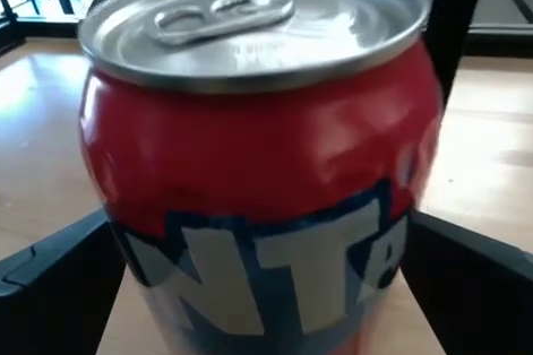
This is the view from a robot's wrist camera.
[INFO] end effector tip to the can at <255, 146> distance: 5.8 cm
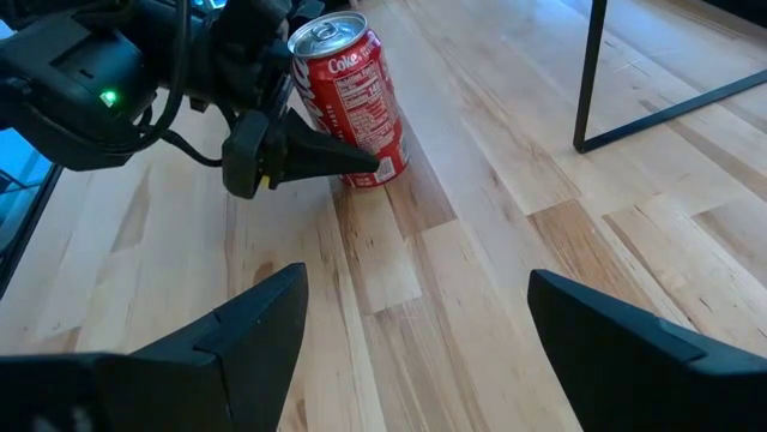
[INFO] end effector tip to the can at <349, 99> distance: 18.6 cm
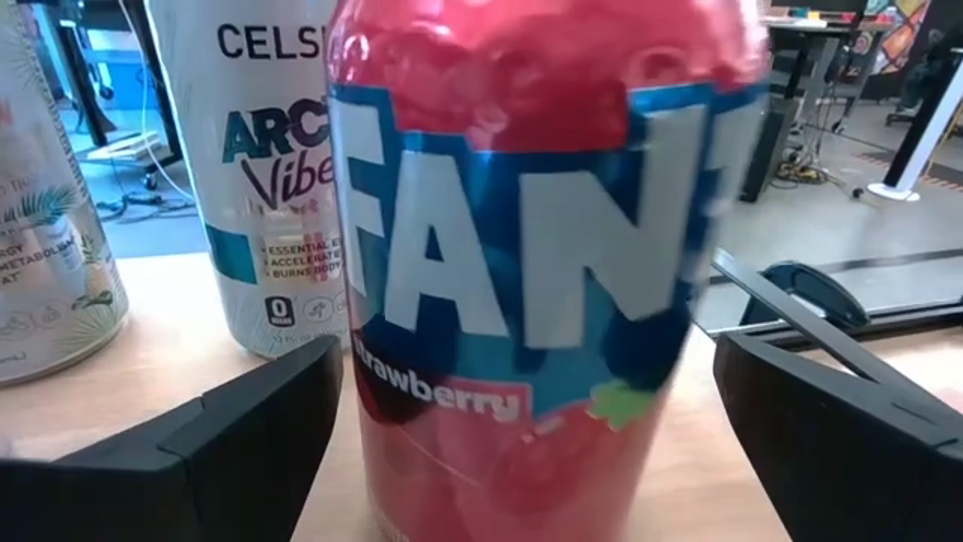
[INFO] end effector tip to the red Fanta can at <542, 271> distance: 5.5 cm
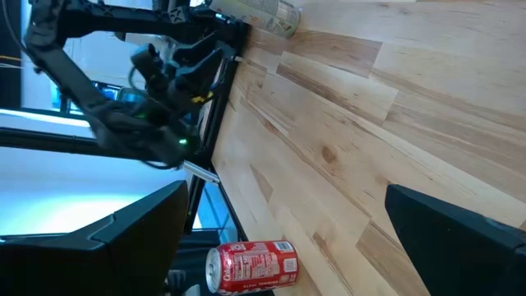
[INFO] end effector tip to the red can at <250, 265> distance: 27.6 cm
